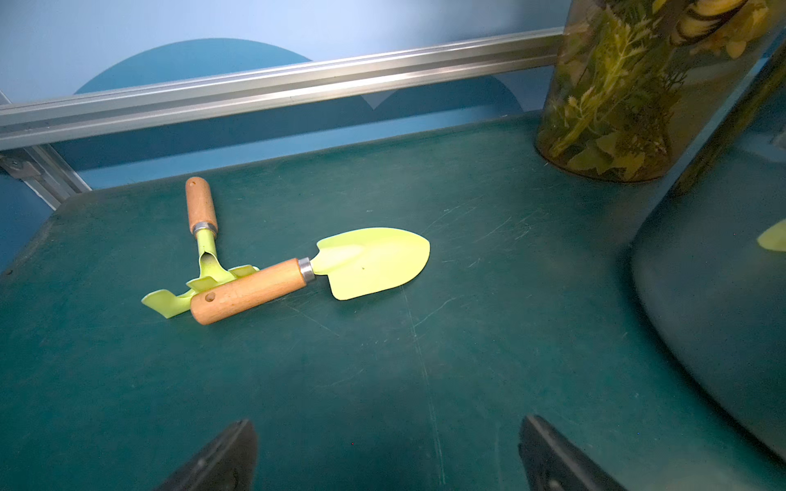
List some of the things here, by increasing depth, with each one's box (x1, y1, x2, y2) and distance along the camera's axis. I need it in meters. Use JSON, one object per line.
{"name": "yellow-green garden trowel", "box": [191, 227, 430, 324], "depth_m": 0.204}
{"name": "leaf-patterned cylindrical container", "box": [536, 0, 786, 182], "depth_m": 0.236}
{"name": "yellow-green garden trowel", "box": [141, 177, 259, 318], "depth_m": 0.251}

